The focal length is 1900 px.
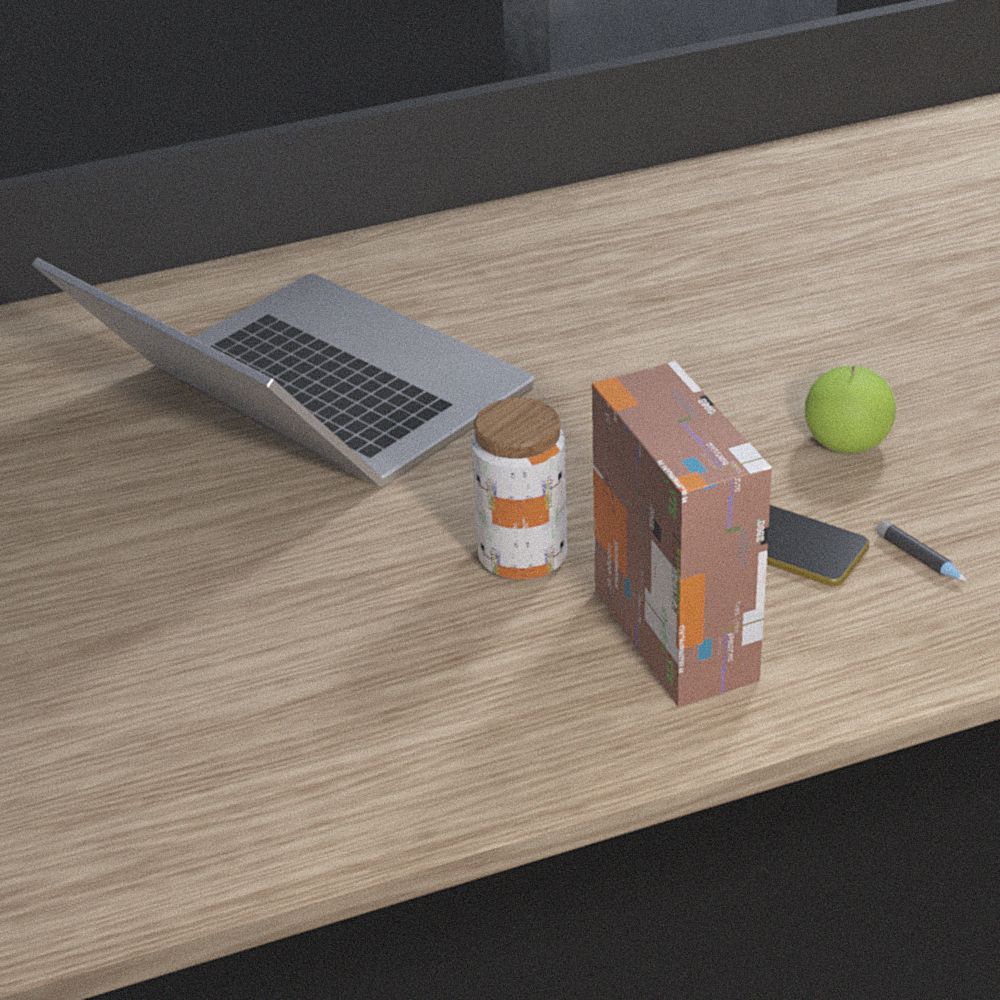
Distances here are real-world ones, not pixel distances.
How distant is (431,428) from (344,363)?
0.146 metres

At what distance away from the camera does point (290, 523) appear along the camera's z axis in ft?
5.583

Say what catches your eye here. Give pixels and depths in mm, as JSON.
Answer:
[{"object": "laptop", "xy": [328, 367], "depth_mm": 1878}, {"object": "box", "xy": [680, 531], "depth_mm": 1387}]

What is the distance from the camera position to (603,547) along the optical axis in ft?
5.112

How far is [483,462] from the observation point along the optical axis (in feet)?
5.112

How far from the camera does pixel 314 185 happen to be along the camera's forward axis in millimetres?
2074

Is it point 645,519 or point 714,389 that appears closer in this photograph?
point 645,519

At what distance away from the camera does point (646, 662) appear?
153.4 centimetres

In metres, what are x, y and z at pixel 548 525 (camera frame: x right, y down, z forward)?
(0.041, 0.021, 1.592)

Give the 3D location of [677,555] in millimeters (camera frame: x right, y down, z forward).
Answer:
(131, 41, 1406)

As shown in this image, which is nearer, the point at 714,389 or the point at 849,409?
the point at 849,409

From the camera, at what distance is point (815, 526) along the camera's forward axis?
165.3 cm

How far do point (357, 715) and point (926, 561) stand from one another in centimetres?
49.9

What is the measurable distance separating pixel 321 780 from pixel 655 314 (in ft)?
2.344

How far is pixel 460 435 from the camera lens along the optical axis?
179.9 cm

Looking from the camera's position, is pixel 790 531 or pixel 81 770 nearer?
pixel 81 770

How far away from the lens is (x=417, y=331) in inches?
75.84

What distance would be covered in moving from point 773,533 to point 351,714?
1.339ft
